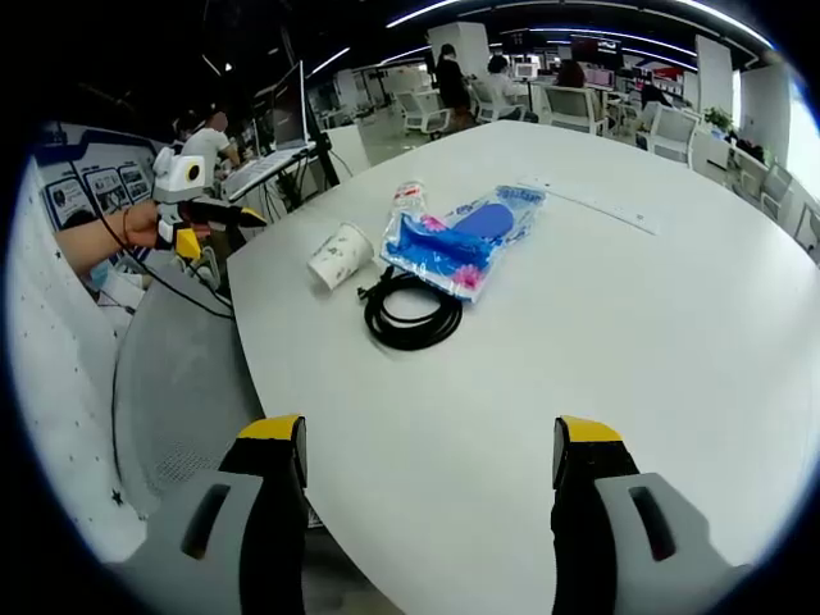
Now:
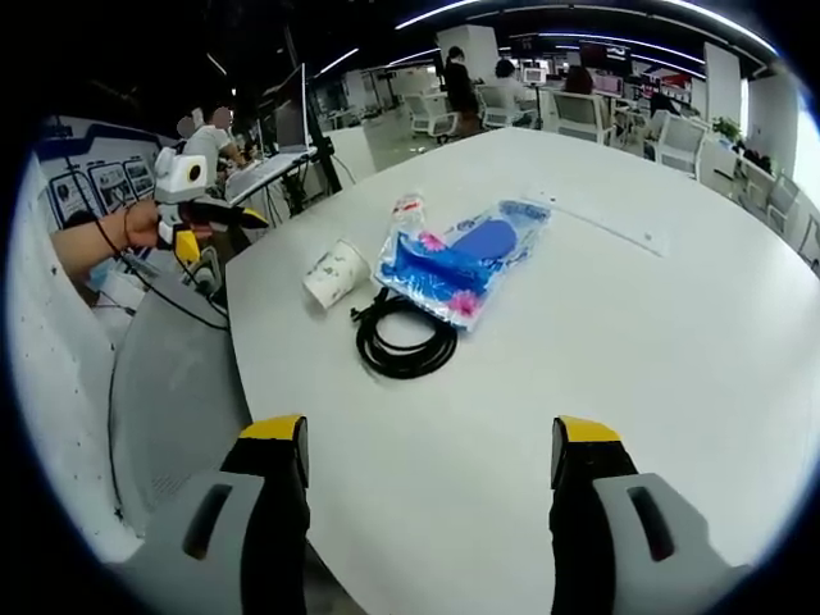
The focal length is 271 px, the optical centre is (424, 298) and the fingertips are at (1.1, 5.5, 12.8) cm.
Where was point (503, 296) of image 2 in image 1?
[504, 271]
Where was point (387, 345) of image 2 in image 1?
[394, 319]
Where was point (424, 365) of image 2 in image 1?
[431, 336]
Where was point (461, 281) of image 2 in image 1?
[464, 256]
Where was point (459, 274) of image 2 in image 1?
[461, 250]
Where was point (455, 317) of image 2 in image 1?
[459, 289]
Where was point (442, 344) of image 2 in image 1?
[448, 315]
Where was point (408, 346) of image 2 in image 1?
[414, 318]
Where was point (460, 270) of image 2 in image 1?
[462, 246]
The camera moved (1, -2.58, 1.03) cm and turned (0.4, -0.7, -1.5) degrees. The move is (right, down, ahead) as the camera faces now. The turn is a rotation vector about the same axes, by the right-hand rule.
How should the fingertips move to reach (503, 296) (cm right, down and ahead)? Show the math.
Same point in image 1: (504, 271)
Lens distortion: small
Without the rotation = (504, 271) rotated by (-0.4, 0.7, 1.5) degrees = (508, 275)
Disparity in y = 275 − 296 = -21 px
Pixels from centre = 275 − 298 = -23 px
Depth = (focal length × move down − pixels from centre × move ahead) / disparity = (271 × (-2.58) − (-23) × 1.03) / (-21) = (-699.18 − (-23.69)) / (-21) = -675.49 / (-21) = 32.2 cm
Right of the camera ≈ 9.7 cm
Down from the camera ≈ -0.2 cm
Offset = (right, down, depth) − fingertips = (9.7, -0.2, 32.2) − (1.1, 5.5, 12.8) = (8.6, -5.7, 19.4) cm
Would closing now pinch that exact spot? no
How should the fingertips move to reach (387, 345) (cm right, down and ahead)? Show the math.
Same point in image 1: (394, 319)
Lens distortion: small
Without the rotation = (394, 319) rotated by (-0.4, 0.7, 1.5) degrees = (397, 320)
Disparity in y = 320 − 345 = -25 px
Pixels from centre = 320 − 298 = 22 px
Depth = (focal length × move down − pixels from centre × move ahead) / disparity = (271 × (-2.58) − 22 × 1.03) / (-25) = (-699.18 − 22.66) / (-25) = -721.84 / (-25) = 28.9 cm
Right of the camera = (x − centre x) × depth / focal length = (387 − 424) × 28.9 / 271 = -3.9 cm
Down from the camera = (y − centre y) × depth / focal length = (345 − 298) × 28.9 / 271 = 5.0 cm
Offset = (right, down, depth) − fingertips = (-3.9, 5.0, 28.9) − (1.1, 5.5, 12.8) = (-5.0, -0.5, 16.1) cm
Would closing now pinch that exact spot? no
